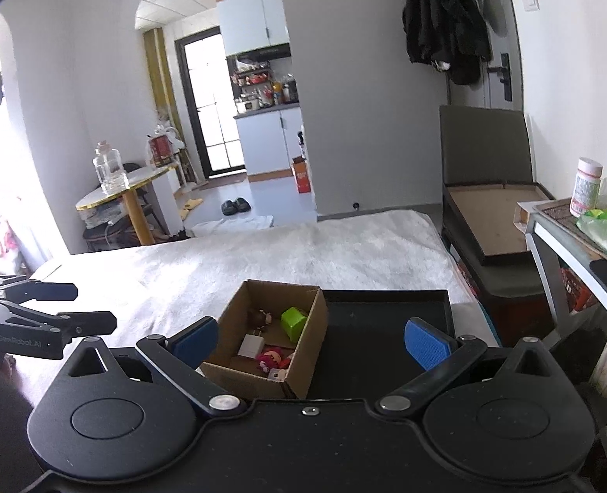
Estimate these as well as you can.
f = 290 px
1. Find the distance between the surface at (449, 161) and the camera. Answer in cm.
about 85 cm
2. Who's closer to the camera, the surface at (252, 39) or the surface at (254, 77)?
the surface at (252, 39)
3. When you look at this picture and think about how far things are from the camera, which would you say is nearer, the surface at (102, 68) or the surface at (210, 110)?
the surface at (102, 68)
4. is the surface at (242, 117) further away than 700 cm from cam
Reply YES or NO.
NO
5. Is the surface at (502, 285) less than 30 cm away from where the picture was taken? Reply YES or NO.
NO
